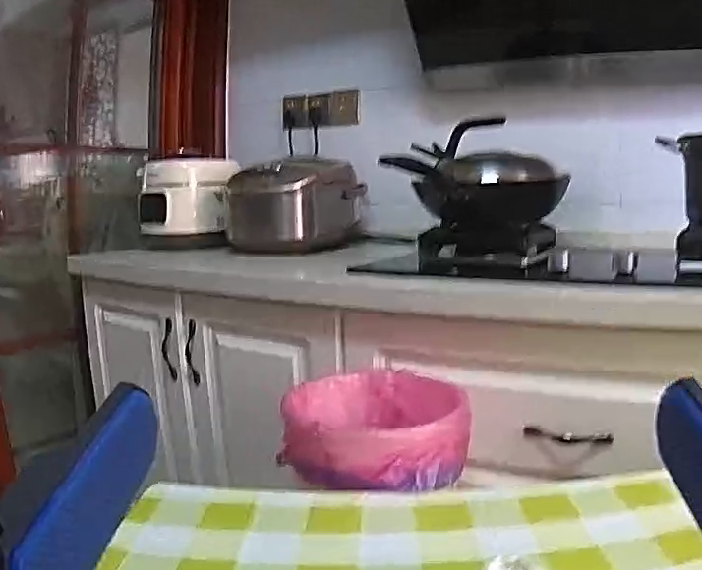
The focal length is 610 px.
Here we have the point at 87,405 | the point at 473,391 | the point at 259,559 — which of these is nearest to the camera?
the point at 259,559

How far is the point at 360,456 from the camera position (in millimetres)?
679

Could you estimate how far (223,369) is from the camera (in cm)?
114.5

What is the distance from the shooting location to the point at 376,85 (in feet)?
4.992

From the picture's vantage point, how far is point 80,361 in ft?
5.220

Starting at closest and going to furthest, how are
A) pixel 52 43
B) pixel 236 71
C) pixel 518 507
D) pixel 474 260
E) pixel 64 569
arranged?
pixel 64 569 < pixel 518 507 < pixel 474 260 < pixel 52 43 < pixel 236 71

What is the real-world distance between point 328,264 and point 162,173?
0.564 metres

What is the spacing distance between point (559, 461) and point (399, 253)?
0.572 meters

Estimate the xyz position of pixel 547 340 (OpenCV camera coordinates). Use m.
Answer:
(0.265, 0.079, 0.796)

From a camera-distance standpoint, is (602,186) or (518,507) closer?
(518,507)

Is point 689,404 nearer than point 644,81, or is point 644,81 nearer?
point 689,404

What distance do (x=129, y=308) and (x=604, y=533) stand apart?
1067mm

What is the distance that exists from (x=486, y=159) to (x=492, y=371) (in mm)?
405

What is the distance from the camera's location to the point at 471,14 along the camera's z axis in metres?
1.174

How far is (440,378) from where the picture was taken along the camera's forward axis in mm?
894

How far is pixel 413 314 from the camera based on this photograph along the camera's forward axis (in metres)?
0.898

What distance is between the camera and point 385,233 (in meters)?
1.565

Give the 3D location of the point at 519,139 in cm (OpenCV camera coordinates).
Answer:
(39.1, -33.7, 134.4)

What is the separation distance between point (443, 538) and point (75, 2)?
1.602m

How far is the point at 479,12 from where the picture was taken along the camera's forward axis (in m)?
1.164

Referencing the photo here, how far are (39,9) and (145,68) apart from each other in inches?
16.21

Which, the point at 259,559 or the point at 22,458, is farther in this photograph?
the point at 22,458

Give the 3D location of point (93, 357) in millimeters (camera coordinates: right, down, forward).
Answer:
(-631, 187, 1393)
